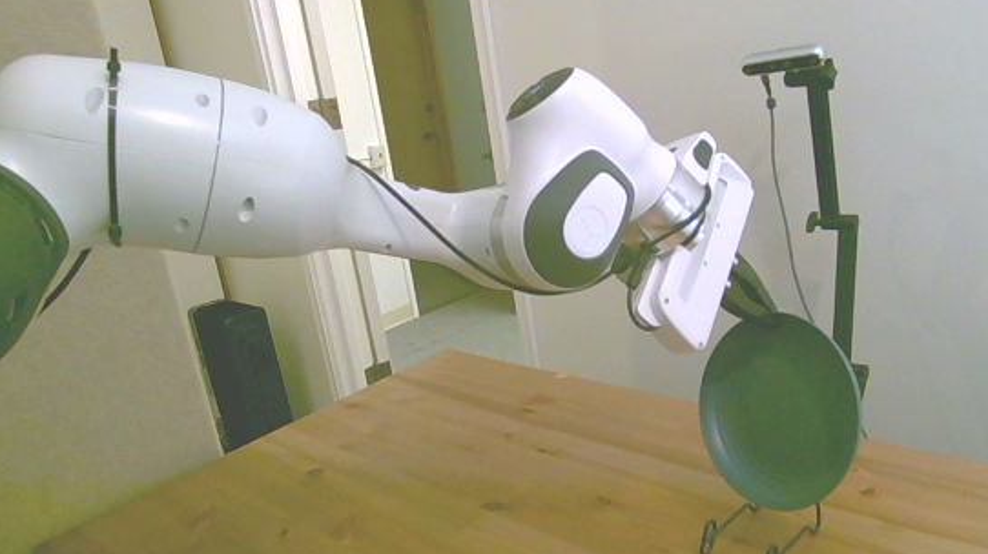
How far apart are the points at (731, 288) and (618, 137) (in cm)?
20.1
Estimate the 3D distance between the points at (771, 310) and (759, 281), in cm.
3.3
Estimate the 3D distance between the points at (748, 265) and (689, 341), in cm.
12.4
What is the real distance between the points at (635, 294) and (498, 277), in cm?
11.7
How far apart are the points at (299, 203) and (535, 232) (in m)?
0.170
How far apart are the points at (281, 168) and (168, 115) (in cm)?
6.4
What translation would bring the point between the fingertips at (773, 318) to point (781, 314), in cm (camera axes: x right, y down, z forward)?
0.4, -0.4, -1.0
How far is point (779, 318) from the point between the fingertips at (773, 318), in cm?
1.3
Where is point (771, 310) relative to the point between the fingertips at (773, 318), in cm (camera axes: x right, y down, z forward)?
-0.8, -0.8, -1.9
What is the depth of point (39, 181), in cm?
37.1
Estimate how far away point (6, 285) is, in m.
0.333
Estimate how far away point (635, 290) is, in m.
0.611
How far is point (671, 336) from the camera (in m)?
0.631
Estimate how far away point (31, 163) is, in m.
0.370
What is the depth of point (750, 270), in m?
0.703
